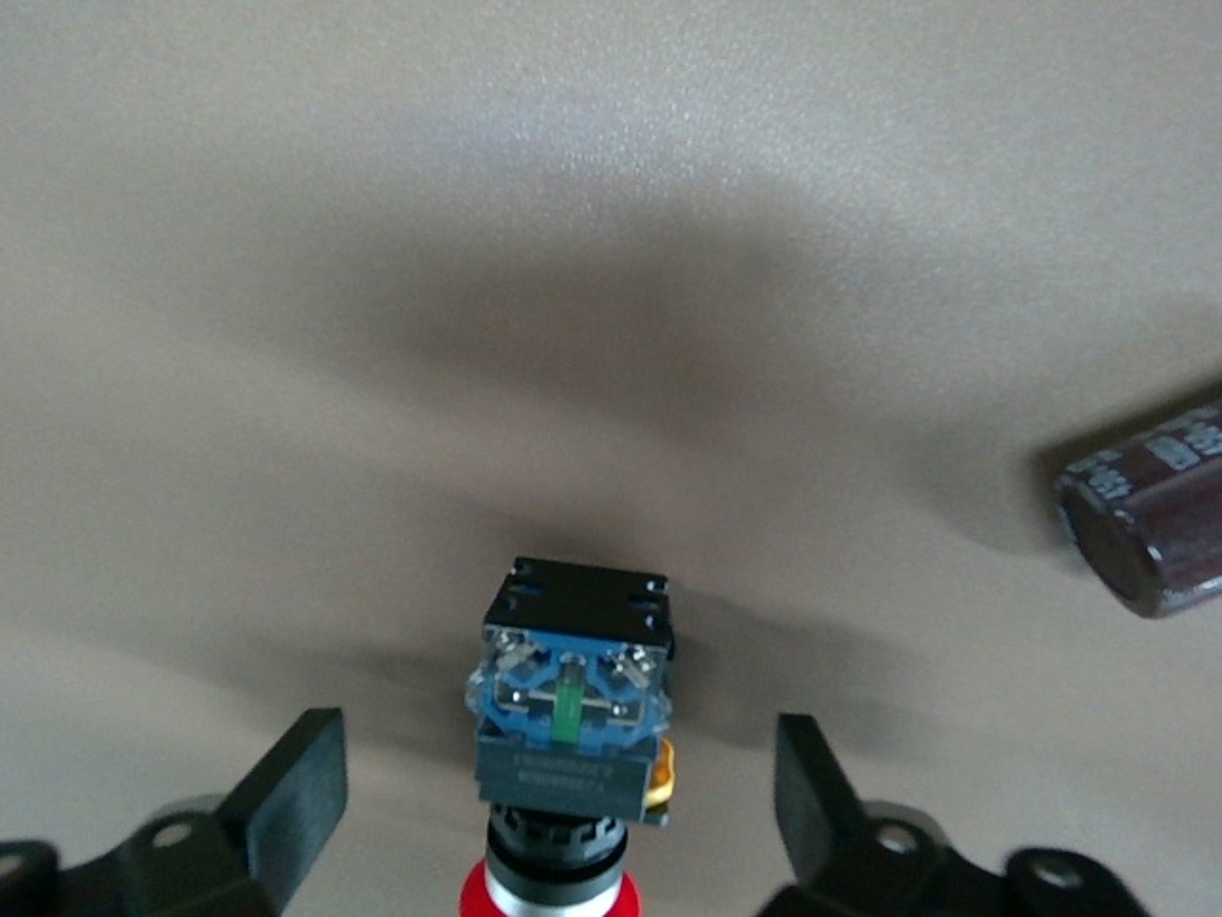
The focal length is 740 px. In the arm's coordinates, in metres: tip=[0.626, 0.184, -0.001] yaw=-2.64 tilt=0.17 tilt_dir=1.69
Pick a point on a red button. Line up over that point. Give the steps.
Red button: at (560, 841)
Spot straight below the gripper: (567, 730)
Offset right in the image: about 0.001 m
Offset up in the image: about -0.006 m
Image right, in the arm's axes = (cos(yaw), sin(yaw)) = (cos(-2.64), sin(-2.64)) = (-0.877, -0.481)
Image up, in the arm's axes = (-sin(yaw), cos(yaw)) = (0.481, -0.877)
Move = offset right * image right + offset up * image up = 0.001 * (-0.877, -0.481) + (-0.006) * (0.481, -0.877) = (-0.004, 0.005) m
Goal = tip + move = (0.626, 0.184) + (-0.004, 0.005) = (0.622, 0.189) m
Distance to move = sqrt((-0.004)^2 + 0.005^2) = 0.006 m
Already lined up (within 0.02 m)? 0.006 < 0.02, so yes
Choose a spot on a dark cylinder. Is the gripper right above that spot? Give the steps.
Dark cylinder: at (1154, 509)
Spot straight below the gripper: (567, 730)
Offset right in the image: about 0.101 m
Offset up in the image: about 0.060 m
Image right, in the arm's axes = (cos(yaw), sin(yaw)) = (cos(-2.64), sin(-2.64)) = (-0.877, -0.481)
Image up, in the arm's axes = (-sin(yaw), cos(yaw)) = (0.481, -0.877)
Move = offset right * image right + offset up * image up = 0.101 * (-0.877, -0.481) + 0.060 * (0.481, -0.877) = (-0.060, -0.101) m
Goal = tip + move = (0.626, 0.184) + (-0.060, -0.101) = (0.566, 0.083) m
Distance to move = sqrt((-0.060)^2 + (-0.101)^2) = 0.117 m
Lined up (within 0.02 m)? 0.117 >= 0.02, so no
